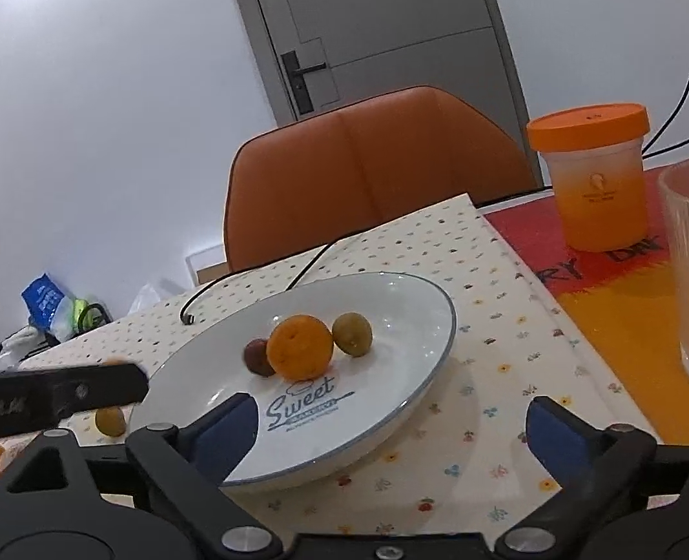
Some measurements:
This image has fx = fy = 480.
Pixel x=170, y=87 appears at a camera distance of 1.63 m.
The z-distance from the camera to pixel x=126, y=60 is 1.58 m.
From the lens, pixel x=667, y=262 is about 0.30 m away.
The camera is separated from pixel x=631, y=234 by 0.33 m.
